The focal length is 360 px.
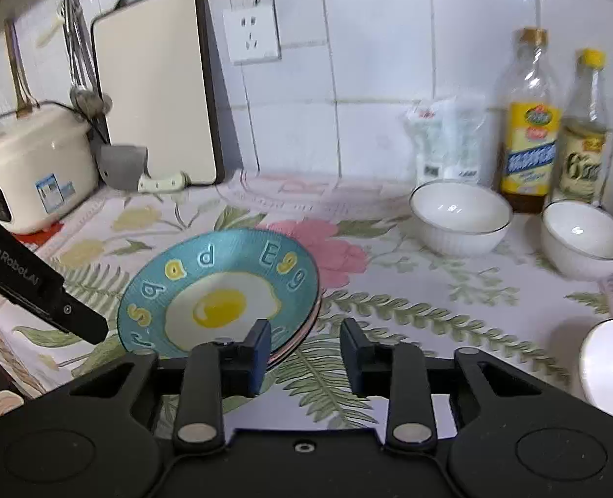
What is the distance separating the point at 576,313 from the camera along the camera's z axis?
0.301m

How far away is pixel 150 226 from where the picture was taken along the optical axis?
1.771 ft

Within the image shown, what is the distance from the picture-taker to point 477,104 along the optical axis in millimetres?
438

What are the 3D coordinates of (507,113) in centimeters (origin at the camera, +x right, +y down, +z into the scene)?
(29.1, -19.5, 44.0)

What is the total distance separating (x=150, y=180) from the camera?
24.79 inches

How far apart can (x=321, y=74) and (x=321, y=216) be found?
0.218 metres

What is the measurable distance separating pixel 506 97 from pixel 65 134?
2.521 feet

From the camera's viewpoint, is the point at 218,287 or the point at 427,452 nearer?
the point at 427,452

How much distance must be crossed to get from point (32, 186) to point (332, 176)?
559 millimetres

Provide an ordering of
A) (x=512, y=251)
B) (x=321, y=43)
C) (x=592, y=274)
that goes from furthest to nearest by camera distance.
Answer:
(x=321, y=43)
(x=512, y=251)
(x=592, y=274)

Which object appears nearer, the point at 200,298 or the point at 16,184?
the point at 200,298

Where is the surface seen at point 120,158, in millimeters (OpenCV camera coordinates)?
(-374, -183, 647)

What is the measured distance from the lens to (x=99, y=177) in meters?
0.707

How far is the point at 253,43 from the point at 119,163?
0.367 m

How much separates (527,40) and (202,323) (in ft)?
1.669

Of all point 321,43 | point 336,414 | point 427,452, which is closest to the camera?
point 427,452

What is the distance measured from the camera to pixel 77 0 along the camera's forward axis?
508 millimetres

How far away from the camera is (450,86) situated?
451mm

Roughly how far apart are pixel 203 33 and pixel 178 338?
1.511 feet

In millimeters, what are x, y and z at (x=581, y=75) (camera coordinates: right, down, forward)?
(377, -236, 346)

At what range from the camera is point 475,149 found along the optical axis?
46.0cm

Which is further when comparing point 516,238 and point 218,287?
point 516,238

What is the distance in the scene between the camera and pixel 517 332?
11.81 inches
